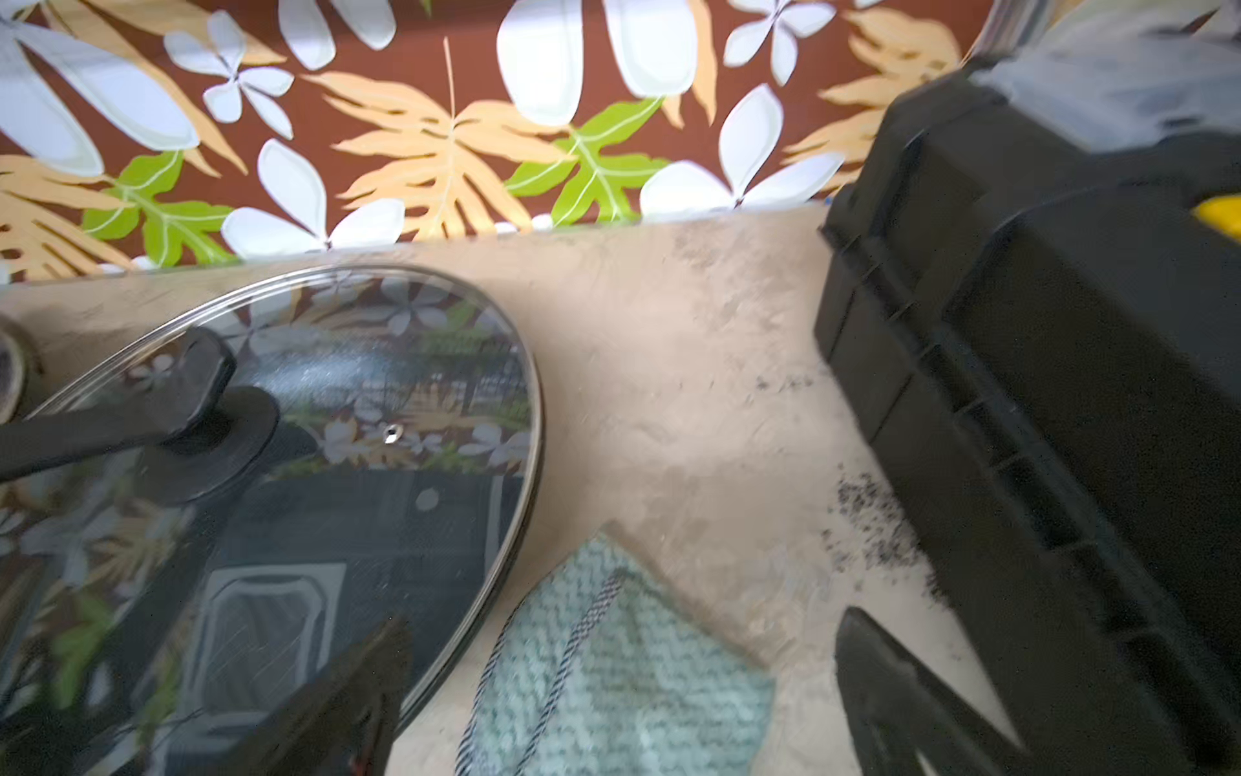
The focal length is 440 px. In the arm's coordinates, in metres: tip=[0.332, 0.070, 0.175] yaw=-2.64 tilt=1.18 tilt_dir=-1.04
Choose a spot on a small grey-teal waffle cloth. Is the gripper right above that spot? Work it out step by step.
Small grey-teal waffle cloth: at (638, 678)
Where the gripper would land: (648, 721)
Error right in the image ≈ -0.004 m
Error up in the image ≈ 0.017 m
Image right, in the arm's axes = (cos(yaw), sin(yaw)) = (cos(-2.64), sin(-2.64)) = (-0.877, -0.481)
Image up, in the arm's axes = (-sin(yaw), cos(yaw)) = (0.481, -0.877)
Move = error right × image right + error up × image up = -0.004 × (-0.877, -0.481) + 0.017 × (0.481, -0.877) = (0.012, -0.013) m
Goal = tip + move = (0.332, 0.070) + (0.012, -0.013) = (0.344, 0.057) m
Length of the move = √(0.012² + (-0.013)²) = 0.018 m
Lined up (within 0.02 m)? 0.018 < 0.02, so yes
